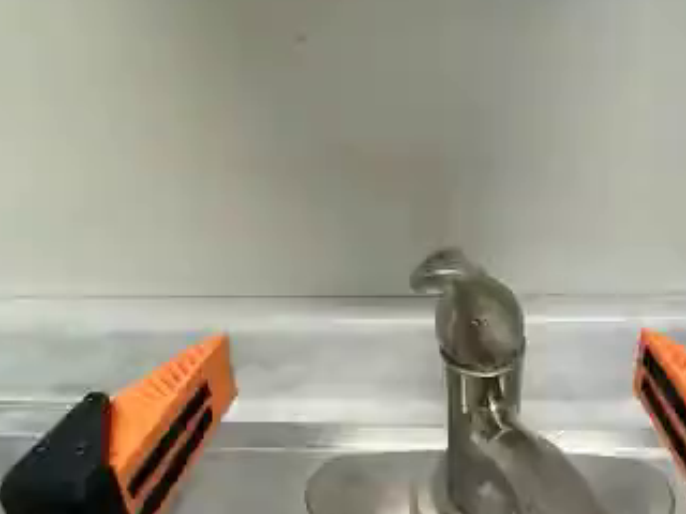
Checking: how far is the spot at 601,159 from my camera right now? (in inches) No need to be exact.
Its depth is about 11 inches.
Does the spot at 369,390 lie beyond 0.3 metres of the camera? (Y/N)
Y
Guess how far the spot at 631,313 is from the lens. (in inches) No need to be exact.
Depth: 13 inches.
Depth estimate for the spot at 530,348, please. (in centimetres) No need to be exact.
About 36 centimetres from the camera.
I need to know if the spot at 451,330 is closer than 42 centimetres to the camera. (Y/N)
Y
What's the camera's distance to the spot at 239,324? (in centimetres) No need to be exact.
41 centimetres from the camera.
